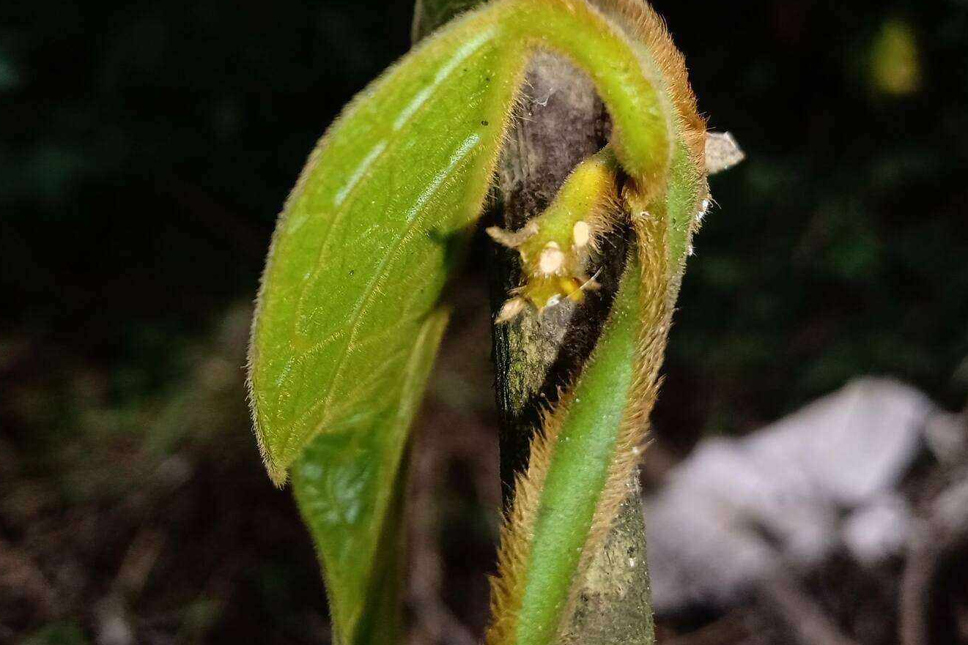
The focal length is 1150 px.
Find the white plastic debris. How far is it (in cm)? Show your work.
Position in the image: (787, 496)
Opposite edges: (652, 567), (940, 415)
Size in pixels = √((940 - 652)² + (567 - 415)²) = 326 px
Real size ≈ 16.8 cm
Distance = focal length · real size / size in pixels = 1150 · 16.8 / 326 = 59.3 cm
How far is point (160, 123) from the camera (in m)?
0.931
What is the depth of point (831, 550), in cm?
57.2
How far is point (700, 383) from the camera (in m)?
0.724
